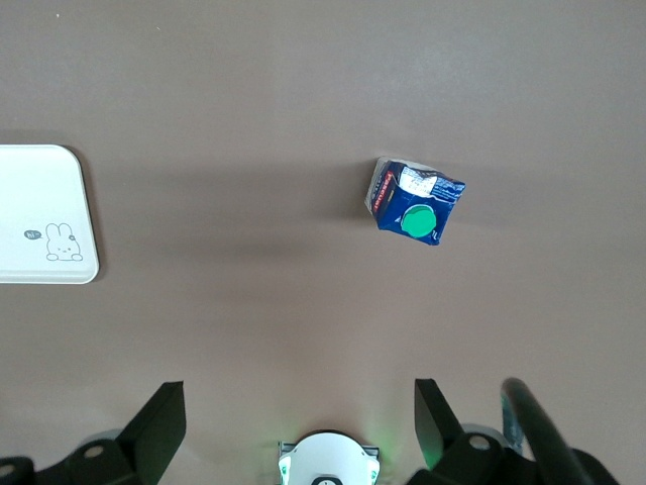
Distance of the spot at pixel 585,106 from camera < 30 in?
yep

how far is it the spot at pixel 94,396 to the spot at pixel 60,146
Use inches. No need to be exact.
18 in

What's the front-to-back distance from the spot at pixel 60,146 to the spot at pixel 64,351, relative to the camera? Use inches. No need to be exact.
4 in

